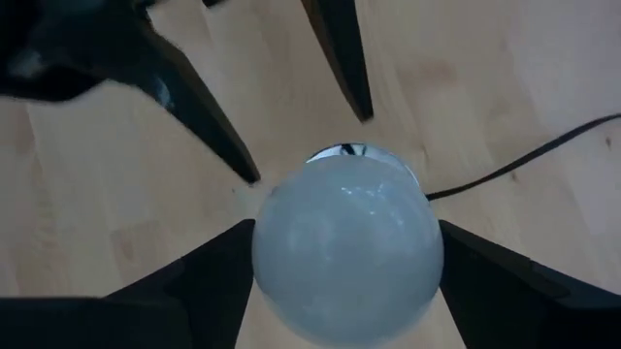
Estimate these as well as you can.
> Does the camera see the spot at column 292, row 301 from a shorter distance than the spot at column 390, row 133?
yep
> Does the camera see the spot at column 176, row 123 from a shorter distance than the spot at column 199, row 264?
nope
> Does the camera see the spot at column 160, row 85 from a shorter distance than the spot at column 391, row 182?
nope
